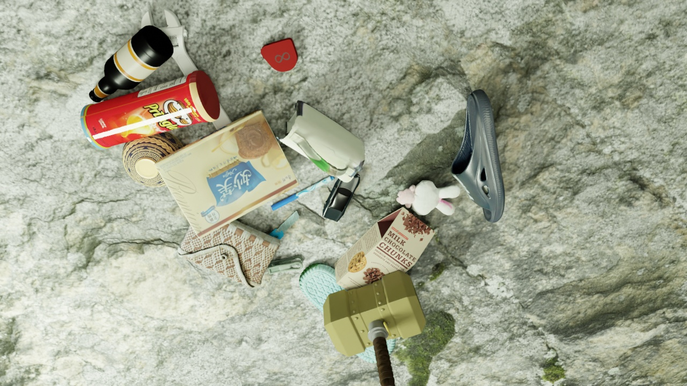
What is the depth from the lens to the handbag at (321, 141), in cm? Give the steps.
Edge pixels: (289, 120), (361, 168)
True span parallel to the image plane ≈ 15.1 cm
Span in the image = √((361 − 289)² + (168 − 120)²) = 87 px
Focal length ≈ 490 px
Depth = focal length × true span / span in the image = 490 × 15.1 / 87 = 85.0 cm
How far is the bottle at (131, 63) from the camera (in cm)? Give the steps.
Edge pixels: (93, 101), (165, 33)
True span parallel to the image plane ≈ 16.6 cm
Span in the image = √((165 − 93)² + (101 − 33)²) = 99 px
Depth = focal length × true span / span in the image = 490 × 16.6 / 99 = 82.2 cm
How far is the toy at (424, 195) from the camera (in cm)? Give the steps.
Edge pixels: (396, 198), (455, 209)
True span parallel to the image plane ≈ 12.0 cm
Span in the image = √((455 − 396)² + (209 − 198)²) = 60 px
Depth = focal length × true span / span in the image = 490 × 12.0 / 60 = 98.0 cm
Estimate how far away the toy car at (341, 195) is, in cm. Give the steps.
Edge pixels: (357, 174), (333, 220)
True span parallel to the image plane ≈ 10.4 cm
Span in the image = √((357 − 333)² + (220 − 174)²) = 52 px
Depth = focal length × true span / span in the image = 490 × 10.4 / 52 = 98.0 cm
